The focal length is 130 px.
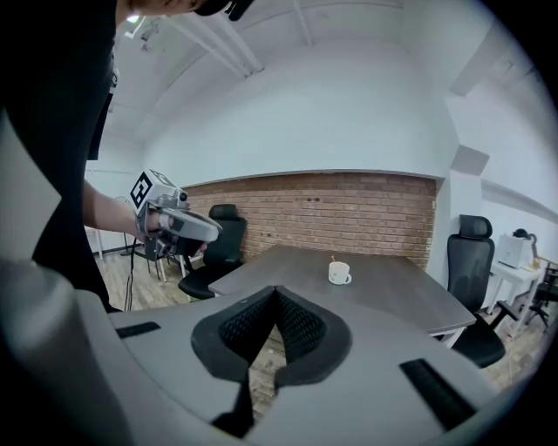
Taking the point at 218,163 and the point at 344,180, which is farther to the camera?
the point at 218,163

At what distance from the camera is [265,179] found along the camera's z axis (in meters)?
1.283

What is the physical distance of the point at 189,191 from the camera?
1.775 m

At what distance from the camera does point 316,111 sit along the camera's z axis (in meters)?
0.908

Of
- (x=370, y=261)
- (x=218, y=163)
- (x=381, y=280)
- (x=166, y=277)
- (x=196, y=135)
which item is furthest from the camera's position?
(x=166, y=277)

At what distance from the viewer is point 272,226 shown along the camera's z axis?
1.300 meters

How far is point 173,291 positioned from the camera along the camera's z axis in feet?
4.714

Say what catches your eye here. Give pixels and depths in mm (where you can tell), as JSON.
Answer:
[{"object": "thin stick", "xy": [331, 259]}, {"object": "brick wall", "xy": [349, 209], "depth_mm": 1026}, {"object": "cup", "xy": [339, 273], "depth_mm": 589}]

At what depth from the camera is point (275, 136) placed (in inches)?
41.76

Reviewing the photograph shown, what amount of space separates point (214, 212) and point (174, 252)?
1275mm

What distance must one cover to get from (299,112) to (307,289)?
4.401 ft

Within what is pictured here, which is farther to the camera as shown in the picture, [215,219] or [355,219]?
[215,219]

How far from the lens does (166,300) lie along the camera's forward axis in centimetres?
124.4

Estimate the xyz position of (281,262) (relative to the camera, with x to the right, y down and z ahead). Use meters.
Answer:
(0.008, 0.280, 0.878)

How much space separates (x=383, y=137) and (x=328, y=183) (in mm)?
586

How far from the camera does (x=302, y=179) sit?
1148mm

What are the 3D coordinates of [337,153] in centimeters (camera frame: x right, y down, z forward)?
(44.1, -52.2, 89.4)

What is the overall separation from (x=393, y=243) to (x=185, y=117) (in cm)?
329.1
